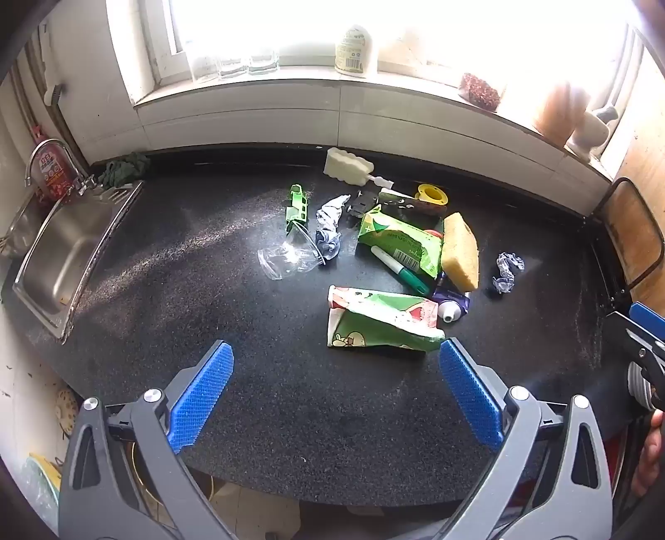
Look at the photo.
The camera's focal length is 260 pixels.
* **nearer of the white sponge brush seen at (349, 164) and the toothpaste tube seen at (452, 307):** The toothpaste tube.
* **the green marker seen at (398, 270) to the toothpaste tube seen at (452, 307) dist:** 0.09 m.
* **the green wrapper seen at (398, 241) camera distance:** 0.32 m.
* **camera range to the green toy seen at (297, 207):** 0.36 m.
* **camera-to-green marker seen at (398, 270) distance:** 0.33 m.
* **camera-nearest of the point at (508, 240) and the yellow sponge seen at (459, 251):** The yellow sponge seen at (459, 251).
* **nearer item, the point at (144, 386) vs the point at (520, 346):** The point at (144, 386).
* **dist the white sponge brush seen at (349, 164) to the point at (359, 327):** 0.26 m.
